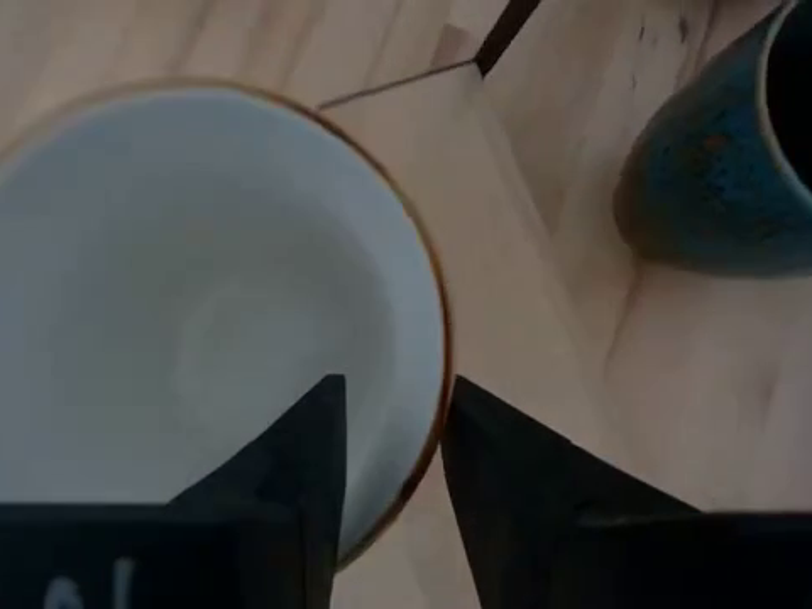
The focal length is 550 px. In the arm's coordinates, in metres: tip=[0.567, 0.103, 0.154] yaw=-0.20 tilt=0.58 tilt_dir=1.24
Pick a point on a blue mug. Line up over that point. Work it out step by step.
Blue mug: pixel (751, 195)
Spot straight below the gripper: (402, 405)
Gap right in the image: about 0.127 m
Gap up in the image: about 0.072 m
Image right, in the arm's axes = (cos(yaw), sin(yaw)) = (cos(-0.20), sin(-0.20)) = (0.980, -0.199)
Image up, in the arm's axes = (-sin(yaw), cos(yaw)) = (0.199, 0.980)
Move = gap right * image right + gap up * image up = 0.127 * (0.980, -0.199) + 0.072 * (0.199, 0.980) = (0.139, 0.045) m
Goal = tip + move = (0.567, 0.103) + (0.139, 0.045) = (0.706, 0.148) m
Distance to move = sqrt(0.139^2 + 0.045^2) = 0.146 m
Lined up before the move (within 0.02 m)? 0.146 >= 0.02, so no
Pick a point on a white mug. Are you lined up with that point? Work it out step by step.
White mug: pixel (181, 263)
Spot straight below the gripper: (402, 405)
Gap right in the image: about -0.049 m
Gap up in the image: about 0.033 m
Image right, in the arm's axes = (cos(yaw), sin(yaw)) = (cos(-0.20), sin(-0.20)) = (0.980, -0.199)
Image up, in the arm's axes = (-sin(yaw), cos(yaw)) = (0.199, 0.980)
Move = gap right * image right + gap up * image up = -0.049 * (0.980, -0.199) + 0.033 * (0.199, 0.980) = (-0.041, 0.042) m
Goal = tip + move = (0.567, 0.103) + (-0.041, 0.042) = (0.526, 0.145) m
Distance to move = sqrt((-0.041)^2 + 0.042^2) = 0.059 m
Lined up (within 0.02 m)? 0.059 >= 0.02, so no
